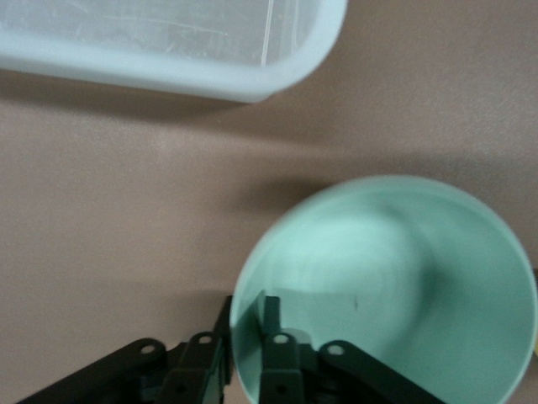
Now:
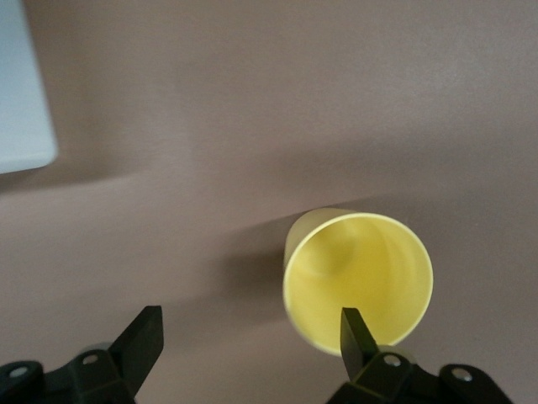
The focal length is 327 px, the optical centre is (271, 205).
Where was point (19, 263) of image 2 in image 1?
[166, 230]
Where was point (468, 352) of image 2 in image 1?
out of view
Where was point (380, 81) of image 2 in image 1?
out of view
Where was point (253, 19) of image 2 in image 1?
out of view
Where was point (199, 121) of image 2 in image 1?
[489, 105]
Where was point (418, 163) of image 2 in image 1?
out of view
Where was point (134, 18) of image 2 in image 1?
out of view
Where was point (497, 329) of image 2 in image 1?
out of view
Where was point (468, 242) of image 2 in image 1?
out of view
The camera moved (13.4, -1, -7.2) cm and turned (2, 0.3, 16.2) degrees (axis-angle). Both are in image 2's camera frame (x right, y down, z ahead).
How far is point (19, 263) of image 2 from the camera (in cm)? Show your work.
Same point in image 1: (166, 230)
Lens distortion: small
Without the rotation = (166, 230) rotated by (-2, -0.3, -16.2) degrees = (176, 270)
Disparity in x = 176 - 19 = 157 px
Pixels from centre = 176 - 271 = -95 px
Depth = (focal length * move right - pixels from centre * move ahead) / disparity = (327 * 13.4 - (-95) * (-7.2)) / 157 = (4381.8 - 684) / 157 = 3697.8 / 157 = 23.6 cm
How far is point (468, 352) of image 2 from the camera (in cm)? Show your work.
Same point in image 1: out of view, so can't triangulate
Depth ≈ 26.5 cm
